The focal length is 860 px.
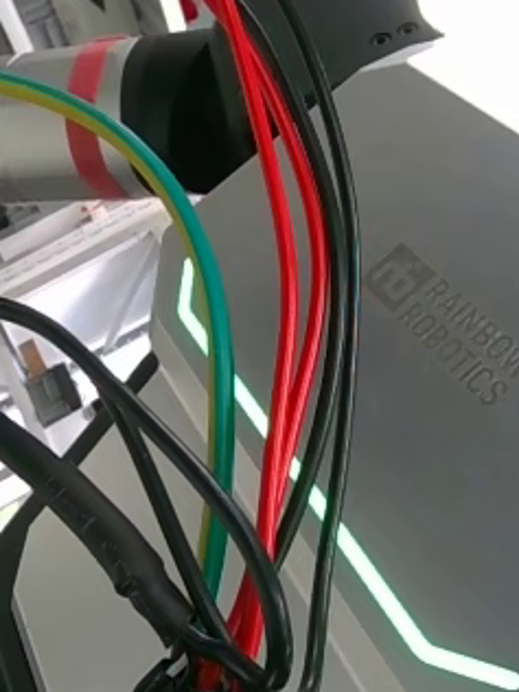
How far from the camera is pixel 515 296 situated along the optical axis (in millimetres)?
231

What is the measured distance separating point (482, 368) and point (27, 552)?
161mm

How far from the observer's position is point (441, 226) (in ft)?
0.845

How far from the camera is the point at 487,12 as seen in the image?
3.014 m

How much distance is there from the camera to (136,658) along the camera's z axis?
0.253 m

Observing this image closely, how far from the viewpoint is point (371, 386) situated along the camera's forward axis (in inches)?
9.66

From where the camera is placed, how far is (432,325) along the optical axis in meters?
0.243

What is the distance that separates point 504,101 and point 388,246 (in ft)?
0.202

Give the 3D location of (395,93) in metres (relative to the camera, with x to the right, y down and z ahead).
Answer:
(0.046, -0.086, 0.295)

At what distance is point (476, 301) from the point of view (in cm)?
23.8

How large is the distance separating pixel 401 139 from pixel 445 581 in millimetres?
147

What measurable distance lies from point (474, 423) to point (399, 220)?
0.077 m

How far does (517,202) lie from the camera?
0.246 m

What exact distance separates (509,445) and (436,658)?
0.052 meters

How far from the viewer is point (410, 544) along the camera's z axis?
0.213 meters

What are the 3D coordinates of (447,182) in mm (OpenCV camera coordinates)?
(56, -49, 264)

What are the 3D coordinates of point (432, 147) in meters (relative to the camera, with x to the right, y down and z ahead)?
(0.054, -0.062, 0.274)

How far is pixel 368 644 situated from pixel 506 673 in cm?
3.6
